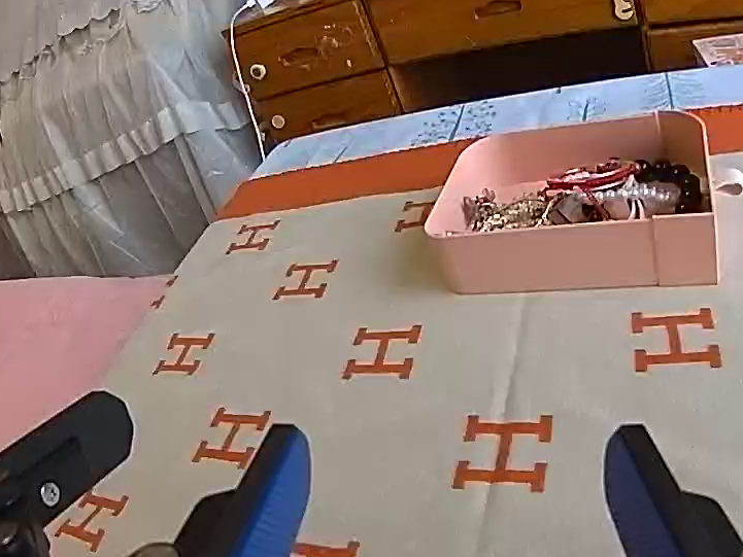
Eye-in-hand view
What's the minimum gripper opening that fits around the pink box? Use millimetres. about 188 millimetres
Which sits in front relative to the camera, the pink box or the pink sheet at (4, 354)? the pink box
